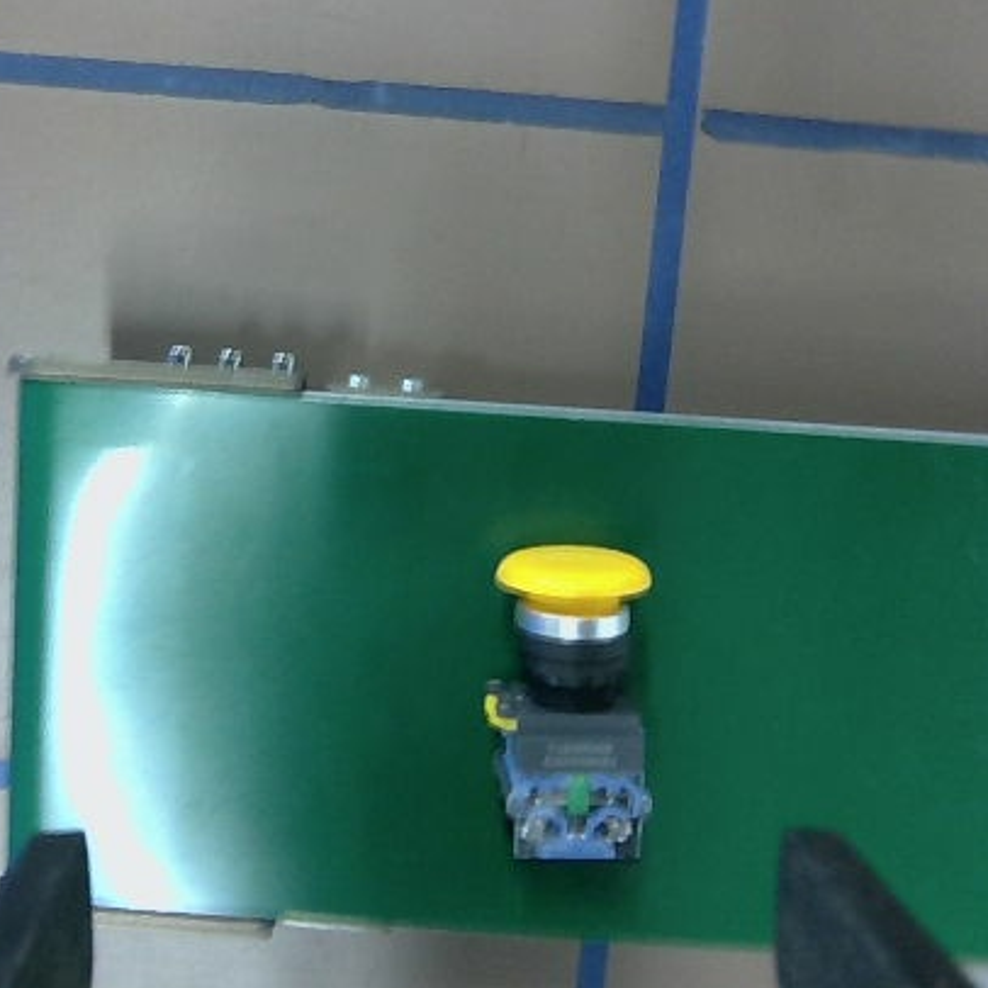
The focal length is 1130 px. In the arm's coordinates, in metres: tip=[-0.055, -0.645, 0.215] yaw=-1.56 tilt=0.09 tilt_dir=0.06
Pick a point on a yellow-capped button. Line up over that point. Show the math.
Yellow-capped button: at (558, 577)
Spot straight below the gripper: (408, 638)
Error right in the image ≈ 0.039 m
Error up in the image ≈ 0.019 m
Image right, in the arm's axes = (cos(yaw), sin(yaw)) = (cos(-1.56), sin(-1.56)) = (0.011, -1.000)
Image up, in the arm's axes = (-sin(yaw), cos(yaw)) = (1.000, 0.011)
Move = error right · image right + error up · image up = 0.039 · (0.011, -1.000) + 0.019 · (1.000, 0.011) = (0.019, -0.039) m
New position = tip + move = (-0.055, -0.645) + (0.019, -0.039) = (-0.036, -0.684) m
Length of the move = √(0.019² + (-0.039)²) = 0.043 m
Lined up before moving (within 0.02 m)? 0.043 ≥ 0.02, so no
